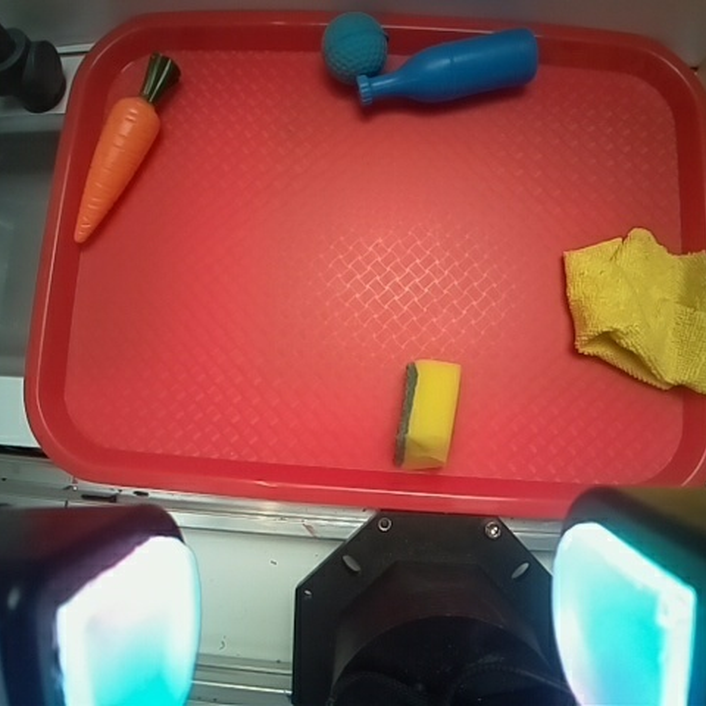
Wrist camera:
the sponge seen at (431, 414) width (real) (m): 0.027
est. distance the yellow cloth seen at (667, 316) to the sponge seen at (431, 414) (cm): 16.2
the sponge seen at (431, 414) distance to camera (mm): 250
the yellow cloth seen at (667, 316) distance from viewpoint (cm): 28.6
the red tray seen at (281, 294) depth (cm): 30.3
